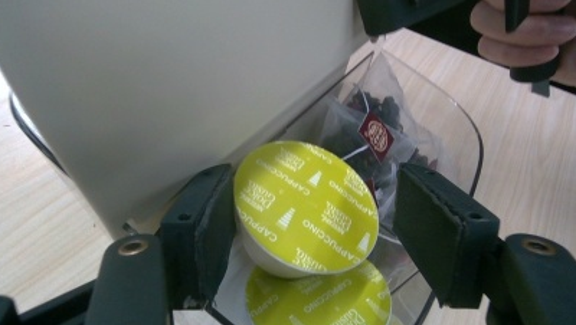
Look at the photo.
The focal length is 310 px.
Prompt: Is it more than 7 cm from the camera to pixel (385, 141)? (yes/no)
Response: Yes.

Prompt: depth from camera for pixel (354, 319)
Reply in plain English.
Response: Depth: 11.0 cm.

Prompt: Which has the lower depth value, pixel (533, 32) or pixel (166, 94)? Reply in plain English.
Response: The closer one is pixel (166, 94).

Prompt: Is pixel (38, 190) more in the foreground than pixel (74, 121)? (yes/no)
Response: No.

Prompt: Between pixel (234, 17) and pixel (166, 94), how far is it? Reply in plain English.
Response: approx 3.0 cm

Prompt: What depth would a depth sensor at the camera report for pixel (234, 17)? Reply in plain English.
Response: Around 9.0 cm.

